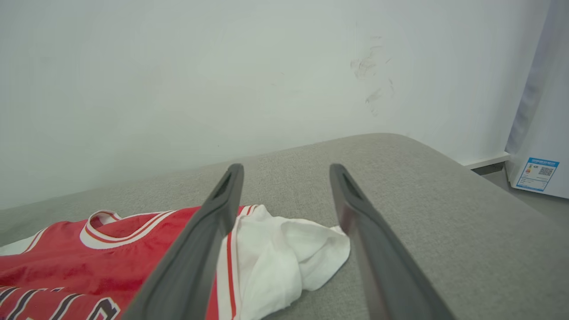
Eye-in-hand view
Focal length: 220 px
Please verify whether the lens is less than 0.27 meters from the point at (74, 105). Nope
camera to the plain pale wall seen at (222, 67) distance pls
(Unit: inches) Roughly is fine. 20 inches
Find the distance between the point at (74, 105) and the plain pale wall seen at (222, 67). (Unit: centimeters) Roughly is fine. 36 centimeters
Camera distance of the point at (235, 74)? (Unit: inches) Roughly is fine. 20 inches
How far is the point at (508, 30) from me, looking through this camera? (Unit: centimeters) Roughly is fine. 56 centimeters
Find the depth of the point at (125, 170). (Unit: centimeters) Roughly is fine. 58 centimeters
